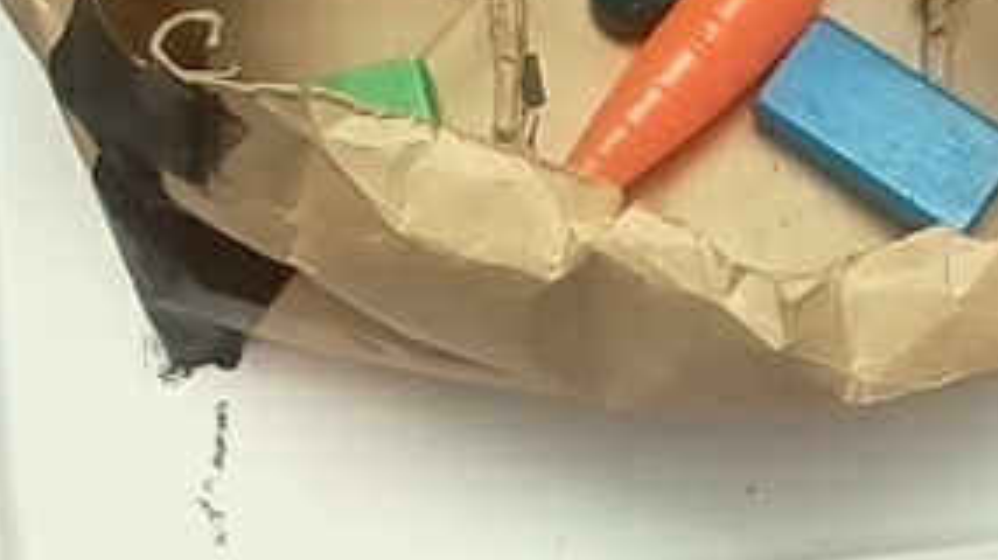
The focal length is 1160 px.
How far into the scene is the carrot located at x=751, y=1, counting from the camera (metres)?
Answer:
0.281 m
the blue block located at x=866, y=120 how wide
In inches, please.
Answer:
1.2 in
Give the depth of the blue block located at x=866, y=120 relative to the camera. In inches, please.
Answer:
11.1 in
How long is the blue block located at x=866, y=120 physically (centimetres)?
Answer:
6.1 cm
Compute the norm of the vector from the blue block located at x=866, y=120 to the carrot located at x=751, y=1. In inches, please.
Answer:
1.6 in
